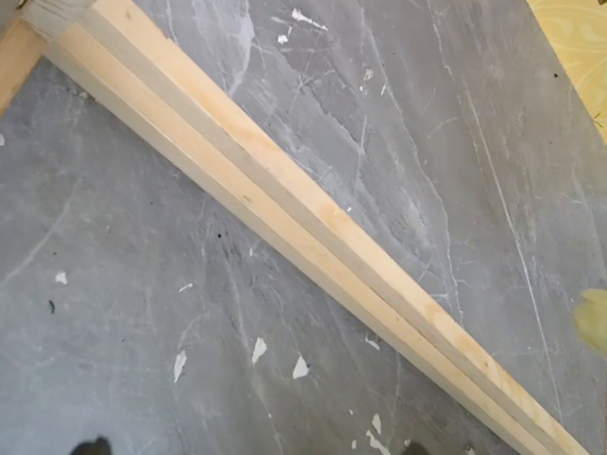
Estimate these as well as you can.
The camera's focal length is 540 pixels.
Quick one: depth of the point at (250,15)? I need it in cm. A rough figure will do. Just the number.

27

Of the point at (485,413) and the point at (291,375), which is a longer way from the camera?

point at (485,413)

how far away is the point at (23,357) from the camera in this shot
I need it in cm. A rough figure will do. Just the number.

17

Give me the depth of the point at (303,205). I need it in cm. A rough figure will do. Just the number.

22

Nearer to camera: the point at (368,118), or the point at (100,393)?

point at (100,393)

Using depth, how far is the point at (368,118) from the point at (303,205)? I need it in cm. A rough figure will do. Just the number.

13

